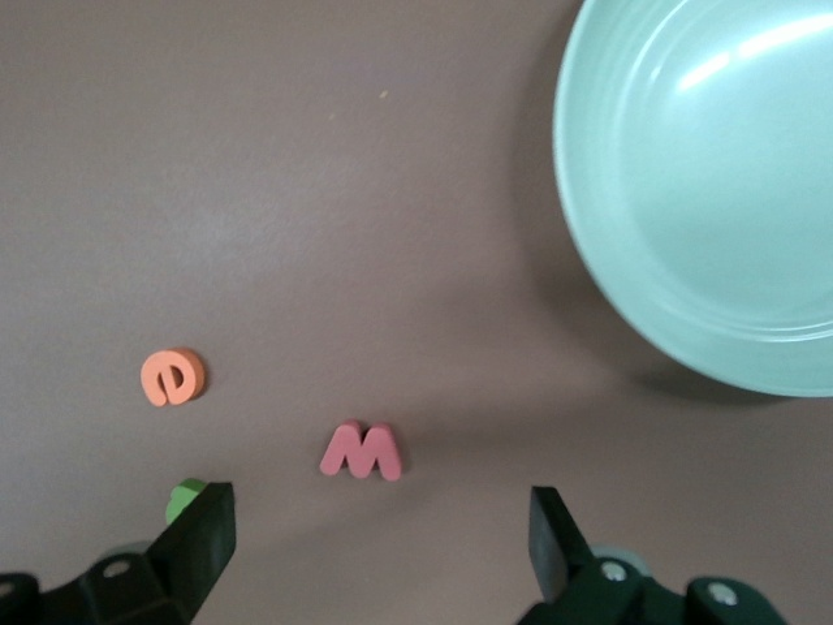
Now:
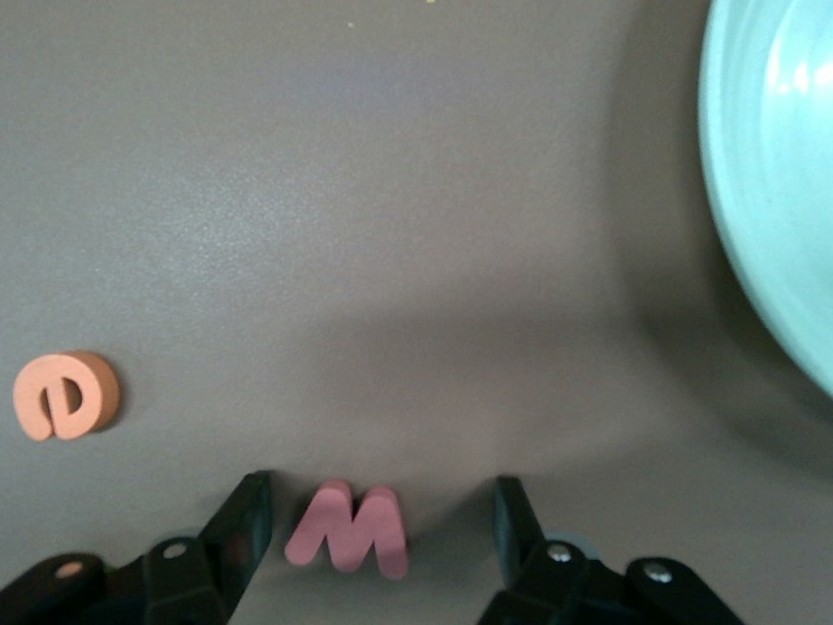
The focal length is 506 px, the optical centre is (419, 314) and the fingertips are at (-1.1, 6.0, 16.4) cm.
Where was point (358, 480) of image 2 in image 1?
[364, 417]
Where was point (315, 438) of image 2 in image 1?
[334, 392]
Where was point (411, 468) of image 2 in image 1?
[399, 408]
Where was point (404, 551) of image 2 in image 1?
[398, 463]
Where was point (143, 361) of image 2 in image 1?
[218, 351]
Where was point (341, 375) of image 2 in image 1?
[347, 351]
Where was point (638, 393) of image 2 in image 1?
[547, 346]
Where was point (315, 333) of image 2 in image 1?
[328, 325]
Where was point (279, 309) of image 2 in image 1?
[302, 310]
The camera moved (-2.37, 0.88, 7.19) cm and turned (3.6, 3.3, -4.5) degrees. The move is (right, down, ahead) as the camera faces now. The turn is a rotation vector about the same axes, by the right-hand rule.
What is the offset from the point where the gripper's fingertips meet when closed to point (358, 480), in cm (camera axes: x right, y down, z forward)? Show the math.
Match in image 1: (364, 417)
Lens distortion: small
Corrected for the turn = (364, 417) rotated by (-3.6, -3.3, 4.5) degrees = (324, 446)
Disparity in x = 324 - 358 = -34 px
Pixels from centre = 324 - 419 = -95 px
Depth = (focal length * move right - pixels from centre * move ahead) / disparity = (506 * (-2.37) - (-95) * 7.19) / (-34) = (-1199.22 - (-683.05)) / (-34) = -516.17 / (-34) = 15.2 cm
Right of the camera = (x - centre x) * depth / focal length = (358 - 419) * 15.2 / 506 = -1.8 cm
Down from the camera = (y - centre y) * depth / focal length = (480 - 314) * 15.2 / 506 = 5.0 cm
From the fingertips = (right, down, depth) - fingertips = (-1.8, 5.0, 15.2) - (-1.1, 6.0, 16.4) = (-0.7, -1.0, -1.2) cm
Would the fingertips close on that exact spot? maybe
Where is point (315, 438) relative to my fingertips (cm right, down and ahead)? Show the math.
Match in image 1: (334, 392)
Lens distortion: small
Corrected for the turn = (334, 392) rotated by (-3.6, -3.3, 4.5) degrees = (295, 418)
Disparity in x = 295 - 315 = -20 px
Pixels from centre = 295 - 419 = -124 px
Depth = (focal length * move right - pixels from centre * move ahead) / disparity = (506 * (-2.37) - (-124) * 7.19) / (-20) = (-1199.22 - (-891.56)) / (-20) = -307.66 / (-20) = 15.4 cm
Right of the camera = (x - centre x) * depth / focal length = (315 - 419) * 15.4 / 506 = -3.2 cm
Down from the camera = (y - centre y) * depth / focal length = (438 - 314) * 15.4 / 506 = 3.8 cm
From the fingertips = (right, down, depth) - fingertips = (-3.2, 3.8, 15.4) - (-1.1, 6.0, 16.4) = (-2.1, -2.2, -1.0) cm
Would the fingertips close on that exact spot? no
